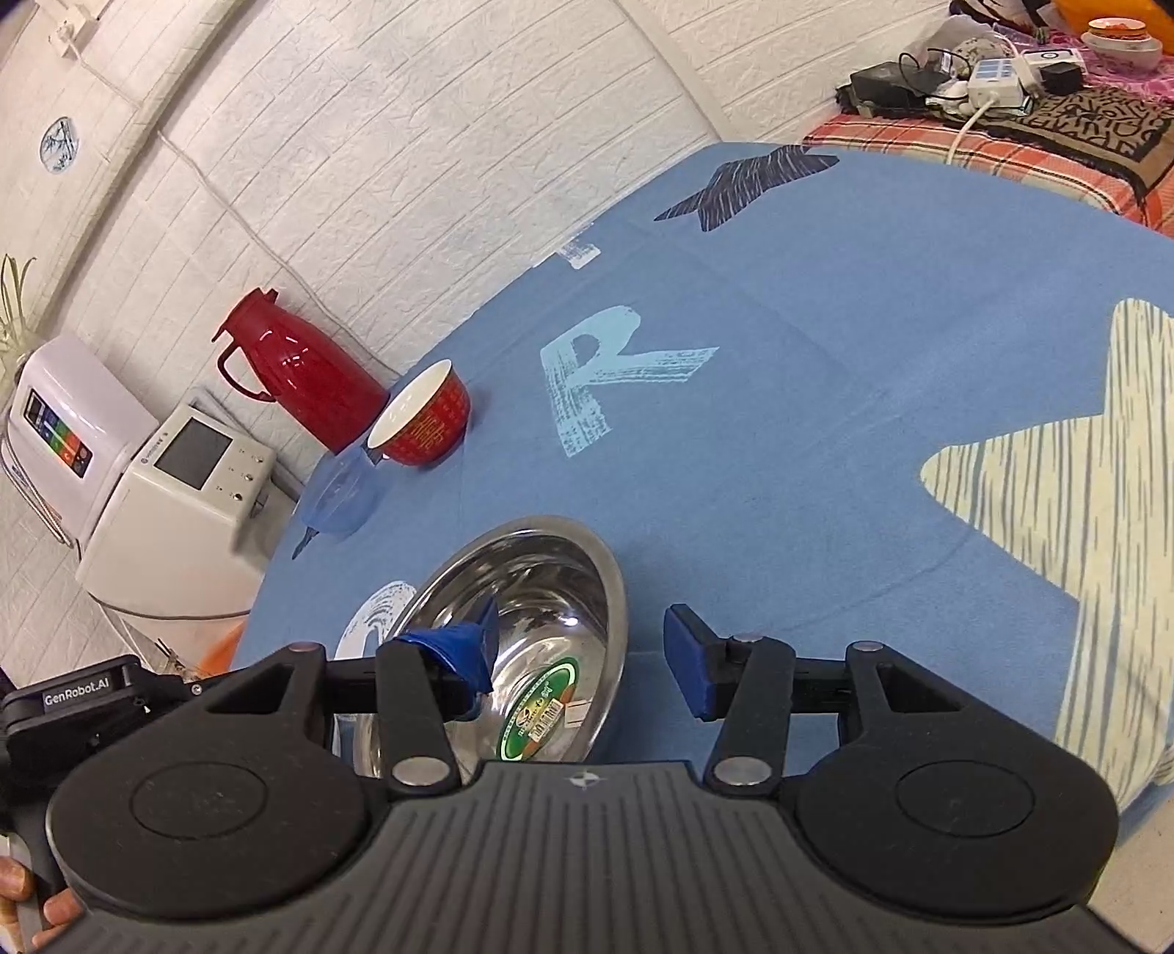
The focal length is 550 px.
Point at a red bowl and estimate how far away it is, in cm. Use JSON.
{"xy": [422, 425], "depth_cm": 45.0}
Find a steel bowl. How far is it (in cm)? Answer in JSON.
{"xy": [556, 581], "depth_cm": 23.3}
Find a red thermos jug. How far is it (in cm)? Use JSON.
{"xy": [303, 372], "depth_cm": 75.6}
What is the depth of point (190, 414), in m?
0.806
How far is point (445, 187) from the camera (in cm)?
73.7
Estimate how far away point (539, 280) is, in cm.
71.8
